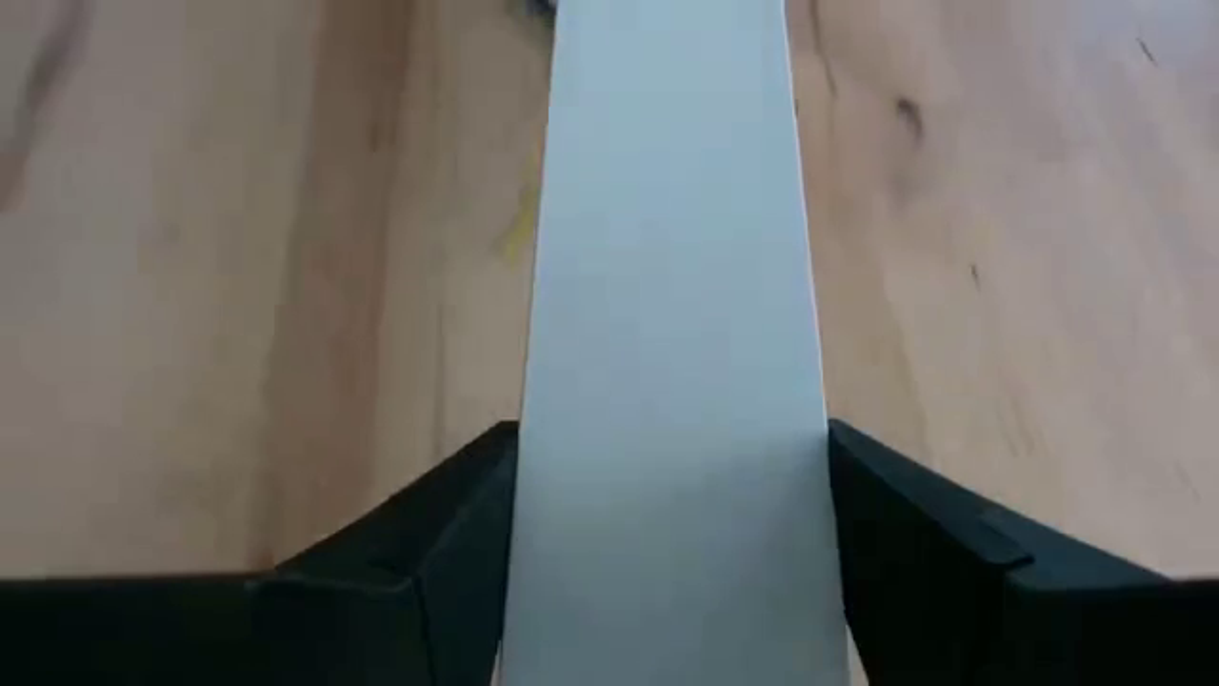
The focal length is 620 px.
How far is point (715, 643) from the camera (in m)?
0.080
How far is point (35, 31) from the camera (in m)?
0.200
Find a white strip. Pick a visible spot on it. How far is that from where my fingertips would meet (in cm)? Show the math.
Where the fingertips would meet: pixel (669, 451), depth: about 10.9 cm
White strip: pixel (675, 574), depth: about 8.3 cm
Forward = object depth - fingertip depth = 8.3 - 10.9 = -2.6 cm
Right of the fingertips: about -0.2 cm
Down from the fingertips: about 1.2 cm
Total distance = sqrt(forward^2 + right^2 + down^2) = sqrt((-2.6)^2 + (-0.2)^2 + 1.2^2) = 2.9 cm
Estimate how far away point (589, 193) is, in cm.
10.6
